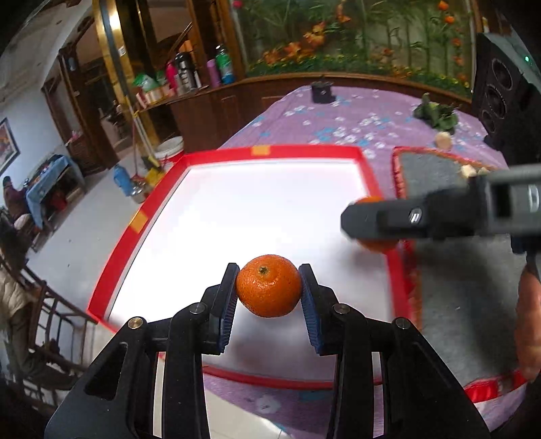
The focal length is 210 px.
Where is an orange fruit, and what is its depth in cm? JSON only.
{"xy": [269, 285], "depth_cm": 9.8}
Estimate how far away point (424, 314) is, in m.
0.118
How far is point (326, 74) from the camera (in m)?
1.070
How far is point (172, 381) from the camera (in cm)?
4.1
